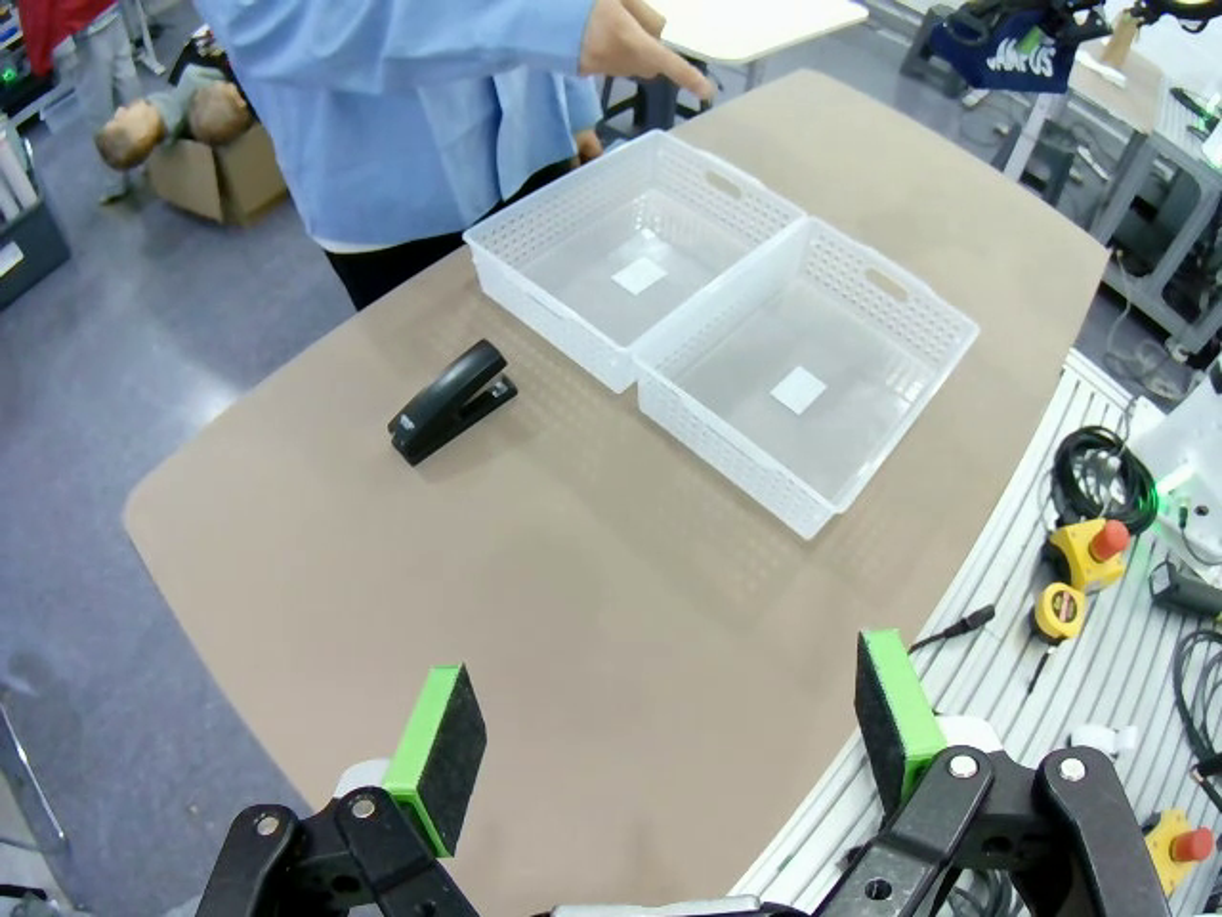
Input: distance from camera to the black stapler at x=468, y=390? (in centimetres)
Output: ~56.7 centimetres.
